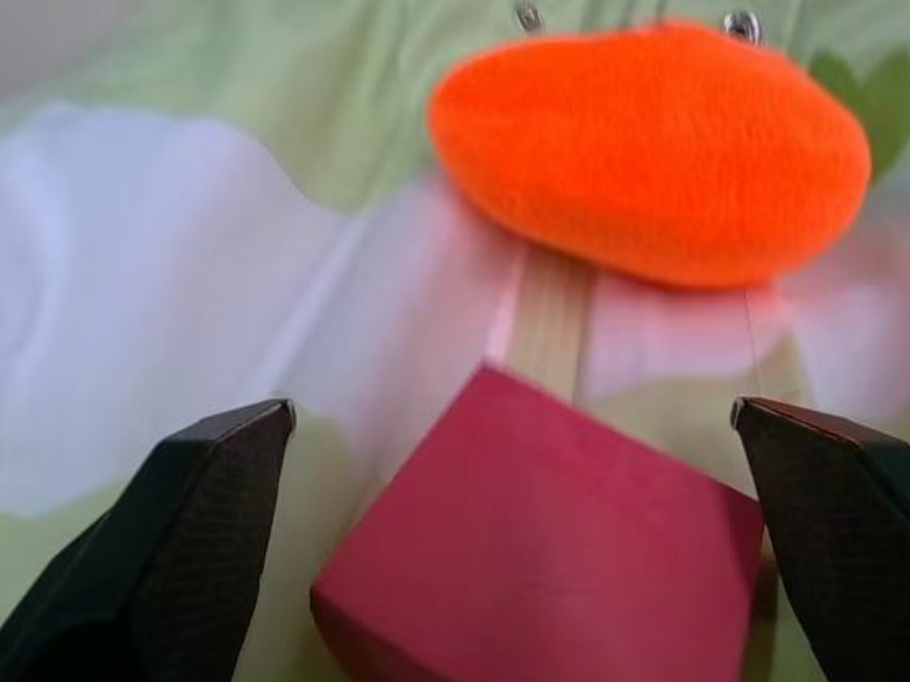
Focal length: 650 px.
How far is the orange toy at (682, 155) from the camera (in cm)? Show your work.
Physical span: about 8.9 cm
Edge pixels: (442, 82), (858, 209)
Span in pixels = sqrt((858 - 442)^2 + (209 - 82)^2) = 435 px
Distance from the camera = focal length * physical span / span in pixels = 650 * 8.9 / 435 = 13.3 cm
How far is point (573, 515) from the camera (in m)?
0.09
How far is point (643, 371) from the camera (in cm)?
13.5
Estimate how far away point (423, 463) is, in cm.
9.0
